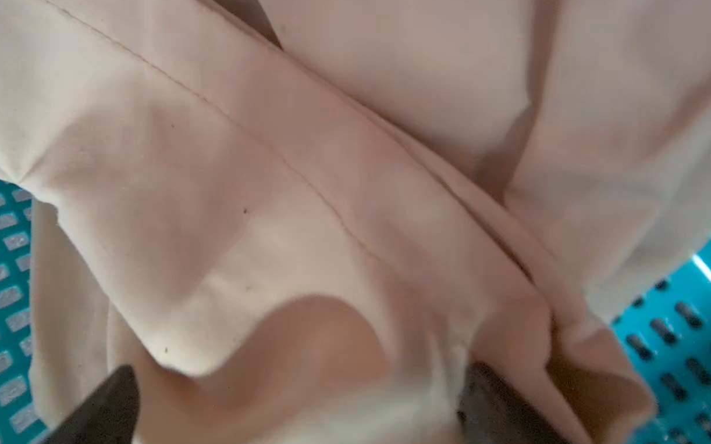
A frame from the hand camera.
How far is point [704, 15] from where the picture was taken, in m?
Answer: 0.10 m.
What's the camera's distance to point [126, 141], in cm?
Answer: 12 cm.
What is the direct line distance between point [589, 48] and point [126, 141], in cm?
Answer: 13 cm.
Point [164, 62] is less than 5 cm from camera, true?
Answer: No.
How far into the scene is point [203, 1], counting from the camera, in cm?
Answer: 11 cm.
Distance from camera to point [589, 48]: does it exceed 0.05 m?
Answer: Yes.
